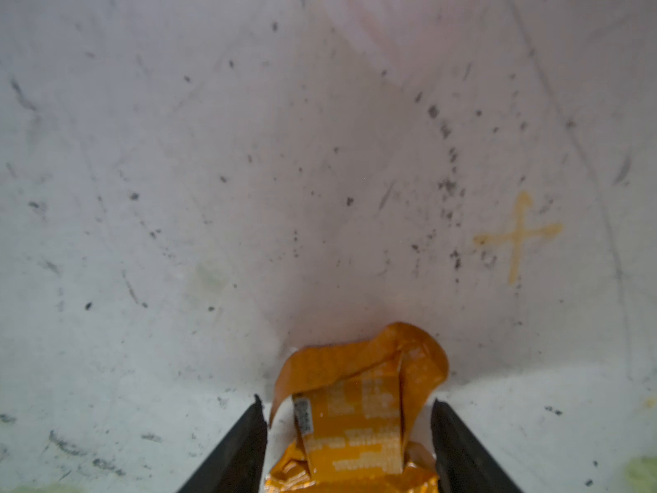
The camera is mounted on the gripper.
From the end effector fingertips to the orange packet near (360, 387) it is 0.022 m.
